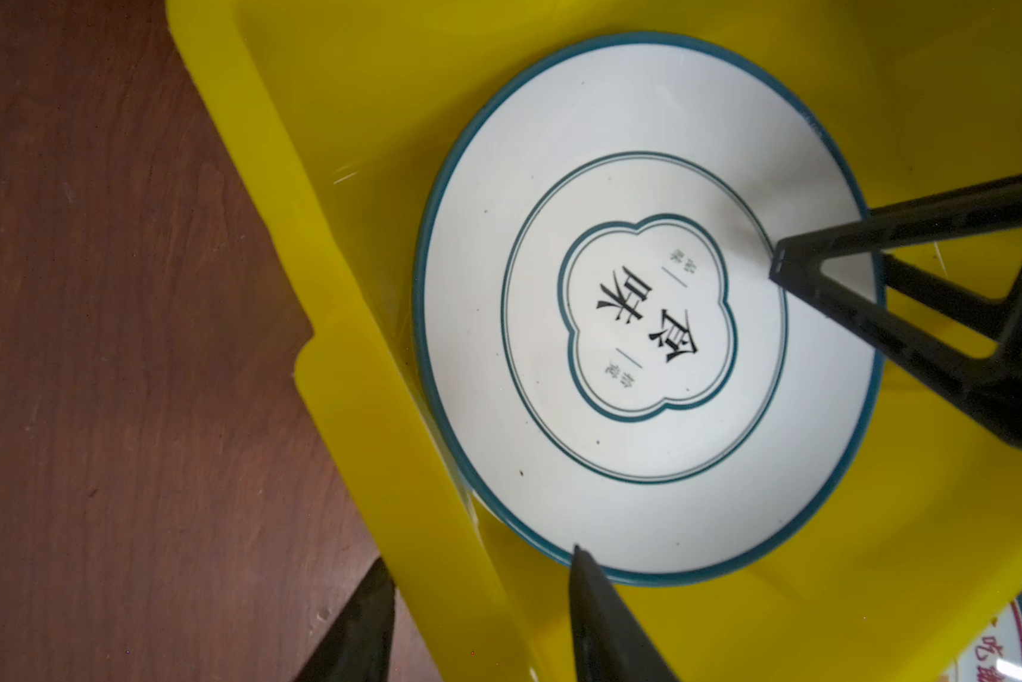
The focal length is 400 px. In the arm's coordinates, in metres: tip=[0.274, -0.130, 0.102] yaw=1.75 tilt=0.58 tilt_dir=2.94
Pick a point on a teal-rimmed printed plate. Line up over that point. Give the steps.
Teal-rimmed printed plate: pixel (652, 403)
Going straight down, the gripper lands at: (482, 573)
Offset right in the image: about 0.087 m
Offset up in the image: about 0.031 m
Image right, in the arm's axes = (cos(yaw), sin(yaw)) = (cos(1.75), sin(1.75)) = (-0.178, 0.984)
Image up, in the arm's axes = (-sin(yaw), cos(yaw)) = (-0.984, -0.178)
Move = offset right * image right + offset up * image up = 0.087 * (-0.178, 0.984) + 0.031 * (-0.984, -0.178) = (-0.046, 0.080) m
New position = tip + move = (0.274, -0.130) + (-0.046, 0.080) = (0.228, -0.050) m
Distance to move = sqrt((-0.046)^2 + 0.080^2) = 0.092 m
Lined up already (within 0.02 m)? 0.092 >= 0.02, so no
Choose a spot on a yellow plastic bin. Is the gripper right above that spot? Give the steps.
Yellow plastic bin: pixel (346, 68)
Going straight down, the gripper lands at: (482, 573)
Offset right in the image: about -0.035 m
Offset up in the image: about 0.127 m
Image right, in the arm's axes = (cos(yaw), sin(yaw)) = (cos(1.75), sin(1.75)) = (-0.178, 0.984)
Image up, in the arm's axes = (-sin(yaw), cos(yaw)) = (-0.984, -0.178)
Move = offset right * image right + offset up * image up = -0.035 * (-0.178, 0.984) + 0.127 * (-0.984, -0.178) = (-0.119, -0.057) m
New position = tip + move = (0.274, -0.130) + (-0.119, -0.057) = (0.155, -0.187) m
Distance to move = sqrt((-0.119)^2 + (-0.057)^2) = 0.132 m
Lined up (within 0.02 m)? 0.132 >= 0.02, so no
